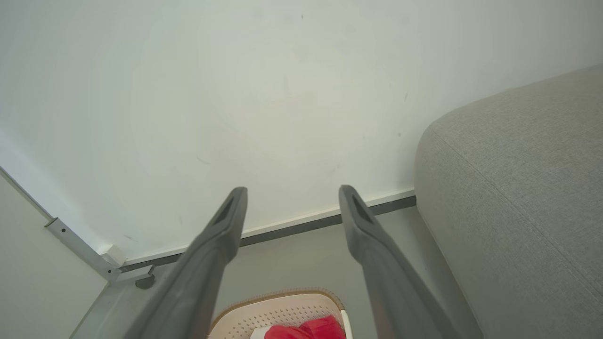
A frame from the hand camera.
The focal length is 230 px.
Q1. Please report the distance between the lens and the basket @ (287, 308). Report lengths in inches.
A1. About 19.2 inches

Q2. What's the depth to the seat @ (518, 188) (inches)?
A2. About 10.1 inches

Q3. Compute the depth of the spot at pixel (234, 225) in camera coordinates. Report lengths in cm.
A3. About 9.2 centimetres

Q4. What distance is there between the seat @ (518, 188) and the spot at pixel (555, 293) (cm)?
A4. About 11.8 centimetres

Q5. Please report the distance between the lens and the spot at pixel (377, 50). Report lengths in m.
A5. About 0.490 metres

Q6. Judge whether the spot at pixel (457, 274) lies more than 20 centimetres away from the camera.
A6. Yes

